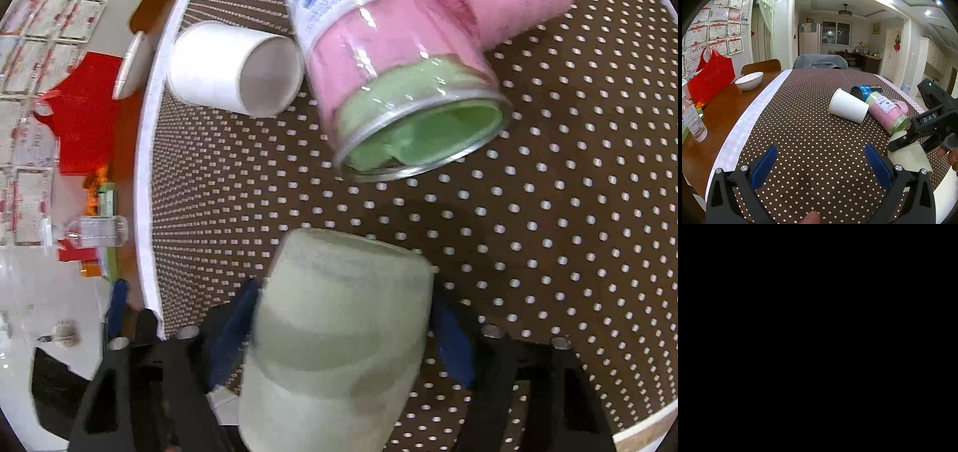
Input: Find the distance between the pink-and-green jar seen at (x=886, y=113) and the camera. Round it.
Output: Around 22 centimetres.
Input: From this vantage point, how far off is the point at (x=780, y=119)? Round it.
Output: The camera is 27 centimetres from the point at (x=780, y=119).
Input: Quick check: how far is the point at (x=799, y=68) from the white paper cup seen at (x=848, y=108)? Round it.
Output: About 82 centimetres apart.
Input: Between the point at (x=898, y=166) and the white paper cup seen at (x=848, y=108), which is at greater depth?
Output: It's the white paper cup seen at (x=848, y=108).
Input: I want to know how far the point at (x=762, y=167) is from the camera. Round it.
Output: Estimated at 7 centimetres.
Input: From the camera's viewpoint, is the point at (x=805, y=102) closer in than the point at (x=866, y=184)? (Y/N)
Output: N
